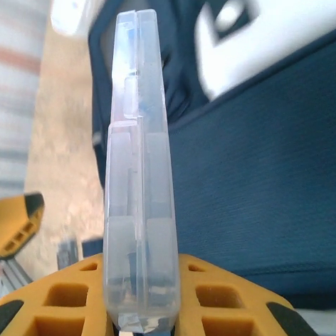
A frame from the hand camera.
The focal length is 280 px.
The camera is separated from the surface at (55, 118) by 21.1 inches.
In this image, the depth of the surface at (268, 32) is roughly 5.7 inches.
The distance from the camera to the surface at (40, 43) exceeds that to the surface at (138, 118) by 22.3 inches.
